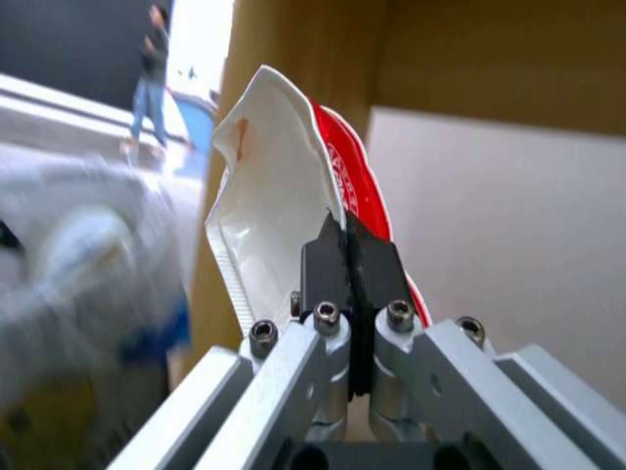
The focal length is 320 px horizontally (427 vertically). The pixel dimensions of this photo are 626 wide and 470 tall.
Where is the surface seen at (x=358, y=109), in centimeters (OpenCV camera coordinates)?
(10.3, -21.4, 72.4)

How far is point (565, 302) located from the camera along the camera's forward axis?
0.715 m

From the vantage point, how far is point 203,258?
0.575 metres

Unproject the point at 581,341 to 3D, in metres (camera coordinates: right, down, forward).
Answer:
(0.592, 0.178, 0.692)

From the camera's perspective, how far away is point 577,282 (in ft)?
2.297

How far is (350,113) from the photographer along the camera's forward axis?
2.348ft

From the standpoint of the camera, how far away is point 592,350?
680 mm

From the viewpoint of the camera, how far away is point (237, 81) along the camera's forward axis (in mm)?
538

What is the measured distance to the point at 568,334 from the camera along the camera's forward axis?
70.9 cm

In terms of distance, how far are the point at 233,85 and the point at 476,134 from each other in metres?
0.663

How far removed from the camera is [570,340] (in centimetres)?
70.8
